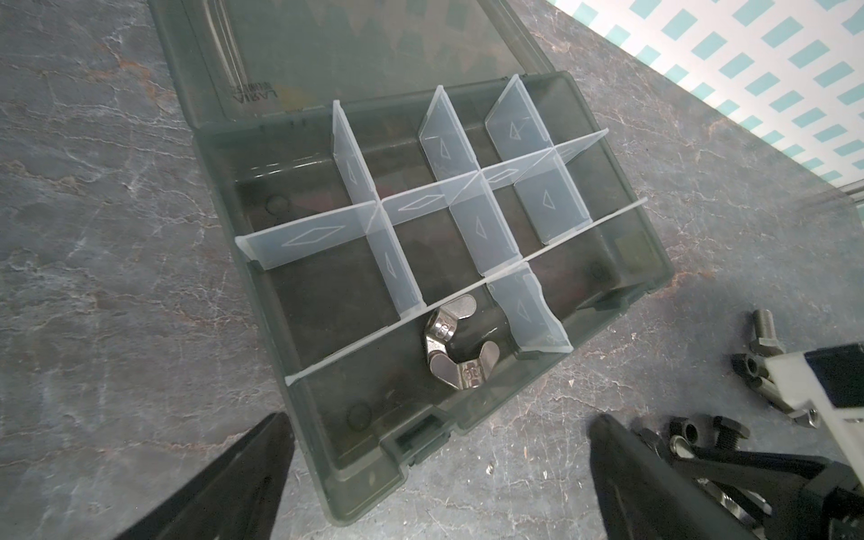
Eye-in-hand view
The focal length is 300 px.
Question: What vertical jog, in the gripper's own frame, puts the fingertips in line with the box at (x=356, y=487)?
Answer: It's 7.4 centimetres down.

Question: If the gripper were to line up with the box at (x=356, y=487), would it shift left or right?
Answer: Left, judging by the image.

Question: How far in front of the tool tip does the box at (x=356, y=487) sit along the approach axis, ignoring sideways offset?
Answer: Roughly 2.6 centimetres.

